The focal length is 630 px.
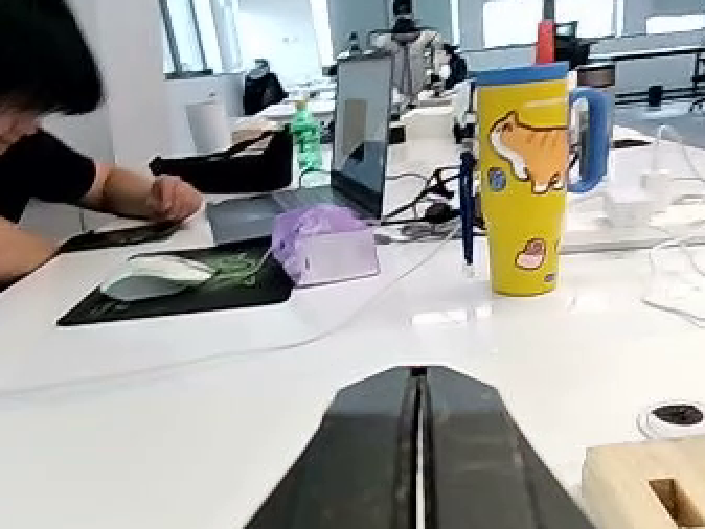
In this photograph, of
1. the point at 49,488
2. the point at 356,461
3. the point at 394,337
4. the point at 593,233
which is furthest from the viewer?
the point at 593,233

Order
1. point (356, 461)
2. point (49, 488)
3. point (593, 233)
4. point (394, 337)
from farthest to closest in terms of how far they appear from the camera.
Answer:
point (593, 233) > point (394, 337) > point (49, 488) > point (356, 461)

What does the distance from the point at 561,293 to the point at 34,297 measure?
2.016ft

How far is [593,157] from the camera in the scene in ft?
2.08

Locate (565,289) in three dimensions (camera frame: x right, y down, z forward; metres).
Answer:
(0.212, 0.025, 0.612)

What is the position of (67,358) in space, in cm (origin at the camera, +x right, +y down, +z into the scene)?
(-25.7, 8.8, 59.5)

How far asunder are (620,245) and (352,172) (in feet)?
1.69

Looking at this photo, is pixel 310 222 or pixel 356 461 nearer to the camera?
pixel 356 461

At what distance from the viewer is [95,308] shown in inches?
28.83

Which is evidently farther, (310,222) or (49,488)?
(310,222)

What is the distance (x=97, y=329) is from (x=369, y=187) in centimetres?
49.2

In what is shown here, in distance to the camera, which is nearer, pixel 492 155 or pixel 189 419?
pixel 189 419

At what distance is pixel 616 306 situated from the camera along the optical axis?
560mm

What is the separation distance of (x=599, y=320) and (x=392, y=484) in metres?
0.51

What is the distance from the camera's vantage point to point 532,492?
0.06 metres

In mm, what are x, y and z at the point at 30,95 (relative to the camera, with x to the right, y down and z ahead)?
(-424, -220, 922)

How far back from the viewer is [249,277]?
0.78m

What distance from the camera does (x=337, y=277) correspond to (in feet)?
2.42

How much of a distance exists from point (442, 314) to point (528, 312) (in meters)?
0.08

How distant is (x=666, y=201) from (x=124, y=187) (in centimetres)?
89.7

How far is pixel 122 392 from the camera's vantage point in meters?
0.52

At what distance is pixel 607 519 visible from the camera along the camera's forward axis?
9.16 inches

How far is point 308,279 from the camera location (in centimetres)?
73.4
